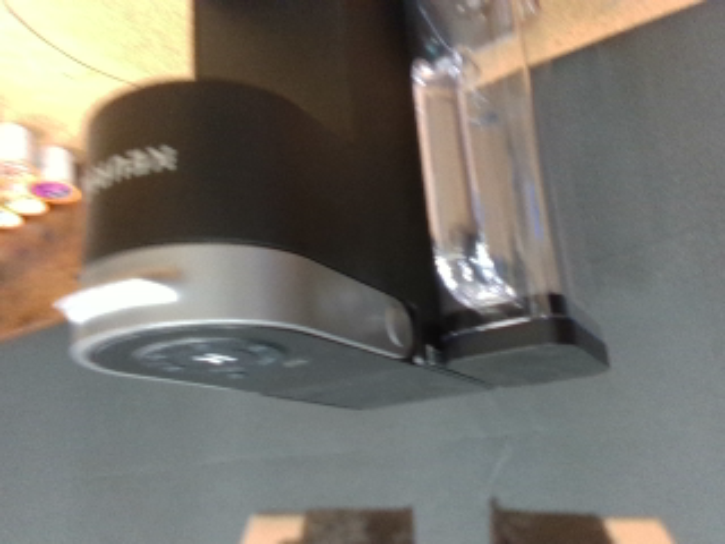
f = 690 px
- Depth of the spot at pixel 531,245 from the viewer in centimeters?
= 38.2
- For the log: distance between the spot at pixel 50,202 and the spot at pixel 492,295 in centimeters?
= 56.4
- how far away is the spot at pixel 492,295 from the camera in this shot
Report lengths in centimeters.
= 37.6
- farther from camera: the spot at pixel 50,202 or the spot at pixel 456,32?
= spot at pixel 50,202
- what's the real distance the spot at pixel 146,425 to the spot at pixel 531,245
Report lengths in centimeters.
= 58.4
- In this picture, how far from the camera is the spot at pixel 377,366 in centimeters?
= 38.2
